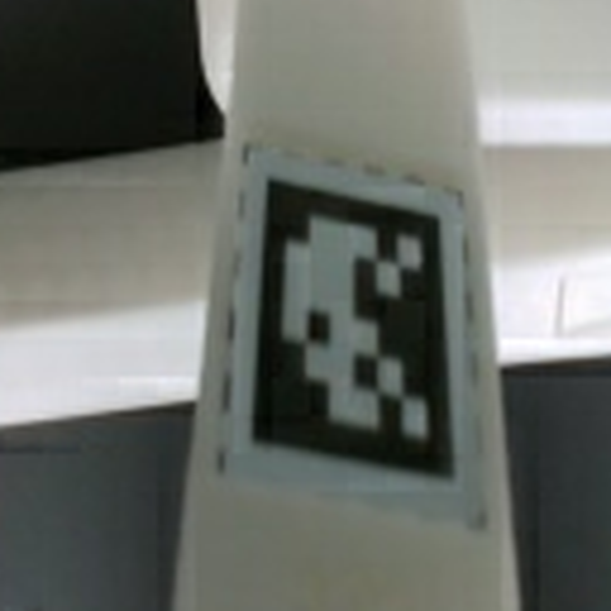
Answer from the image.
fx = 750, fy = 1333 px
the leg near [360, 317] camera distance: 8 centimeters
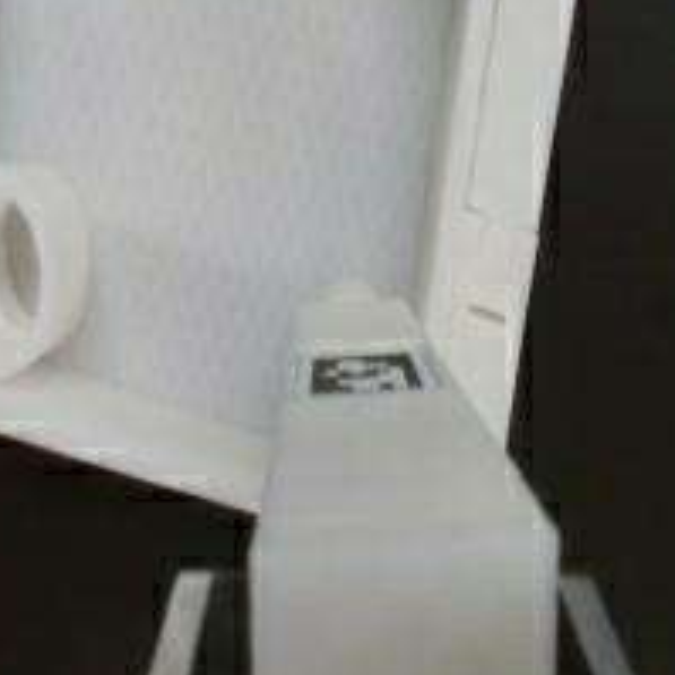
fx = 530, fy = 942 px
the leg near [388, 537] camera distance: 6 centimeters
